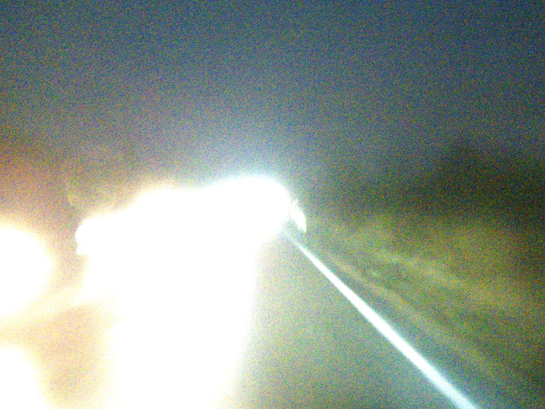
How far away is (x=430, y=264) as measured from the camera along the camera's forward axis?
1609 cm

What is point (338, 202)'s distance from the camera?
4020 centimetres

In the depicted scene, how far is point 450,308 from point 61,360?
5.91 m

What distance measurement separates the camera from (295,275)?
12.8 meters

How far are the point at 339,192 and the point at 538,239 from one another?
28.9 meters

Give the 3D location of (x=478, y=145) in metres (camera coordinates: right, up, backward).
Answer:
(4.98, 1.37, -14.17)

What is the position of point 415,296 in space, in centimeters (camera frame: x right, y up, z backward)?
(256, -156, -1046)

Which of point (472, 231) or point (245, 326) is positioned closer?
point (245, 326)

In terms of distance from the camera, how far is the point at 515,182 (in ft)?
41.8

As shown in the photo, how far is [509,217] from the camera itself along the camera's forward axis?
13.0 meters

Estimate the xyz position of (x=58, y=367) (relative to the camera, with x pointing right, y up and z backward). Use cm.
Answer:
(-201, -146, -551)

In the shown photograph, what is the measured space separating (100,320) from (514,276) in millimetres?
7779

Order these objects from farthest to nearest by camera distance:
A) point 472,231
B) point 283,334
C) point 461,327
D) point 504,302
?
point 472,231, point 504,302, point 461,327, point 283,334

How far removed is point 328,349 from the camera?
629 centimetres

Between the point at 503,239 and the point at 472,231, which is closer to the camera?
the point at 503,239

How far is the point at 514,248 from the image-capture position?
1299cm

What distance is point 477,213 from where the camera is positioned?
14.0m

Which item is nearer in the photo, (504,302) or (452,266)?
(504,302)

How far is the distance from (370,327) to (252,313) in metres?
1.72

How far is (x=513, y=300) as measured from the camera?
32.8 ft

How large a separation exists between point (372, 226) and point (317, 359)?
2172cm

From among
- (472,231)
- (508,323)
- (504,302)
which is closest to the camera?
(508,323)

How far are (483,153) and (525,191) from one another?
1702 millimetres
